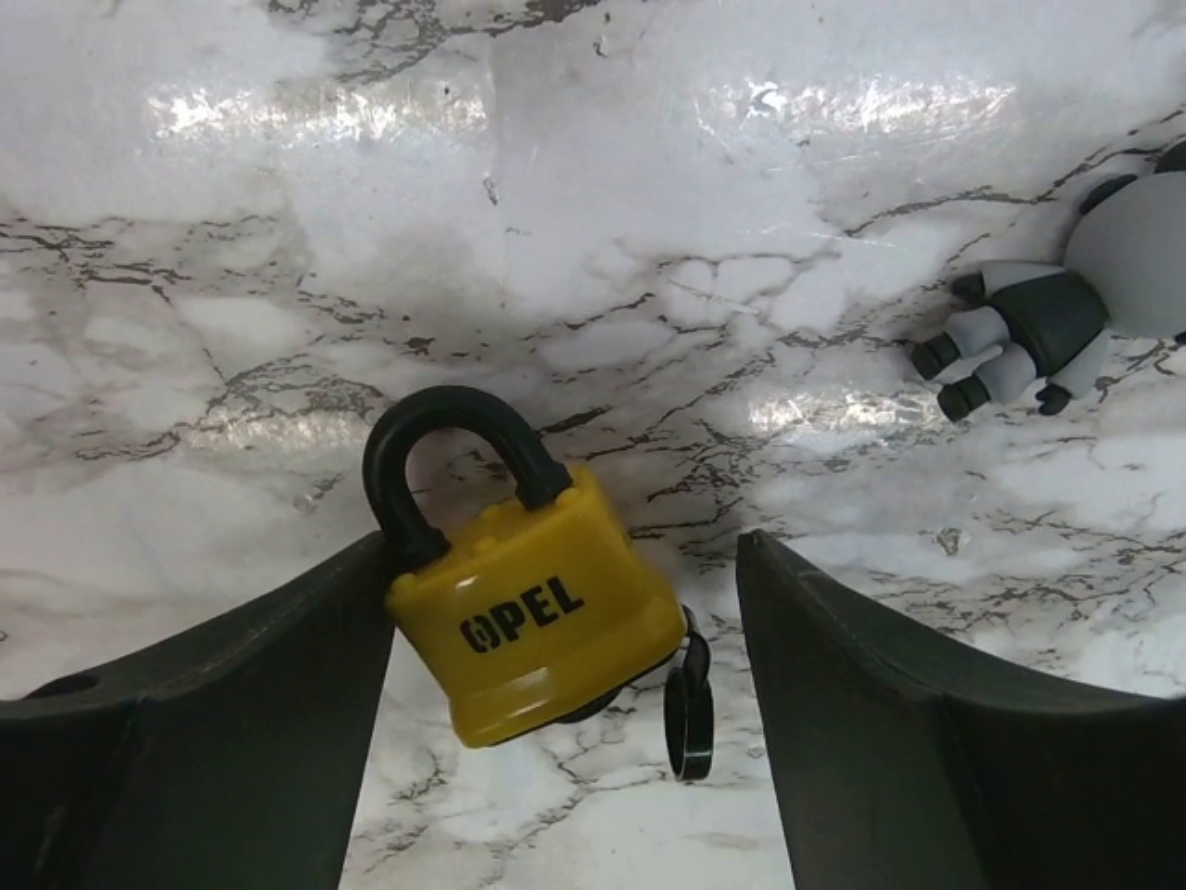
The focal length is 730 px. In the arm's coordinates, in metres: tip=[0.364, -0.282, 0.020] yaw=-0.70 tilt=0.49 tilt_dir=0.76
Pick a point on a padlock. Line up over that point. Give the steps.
Padlock: at (532, 610)
Where the gripper would land: (567, 545)
Gap right in the picture: about -0.007 m
Gap up in the picture: about -0.001 m
Picture right, in the arm's axes = (cos(yaw), sin(yaw)) = (cos(-0.70), sin(-0.70)) = (0.765, -0.644)
Picture up, in the arm's axes = (-sin(yaw), cos(yaw)) = (0.644, 0.765)
Move = gap right * picture right + gap up * picture up = -0.007 * (0.765, -0.644) + (-0.001) * (0.644, 0.765) = (-0.006, 0.004) m
Target = tip + move = (0.364, -0.282) + (-0.006, 0.004) = (0.358, -0.278) m
Distance to move = sqrt((-0.006)^2 + 0.004^2) = 0.007 m
Lined up before moving (within 0.02 m)? 0.007 < 0.02, so yes
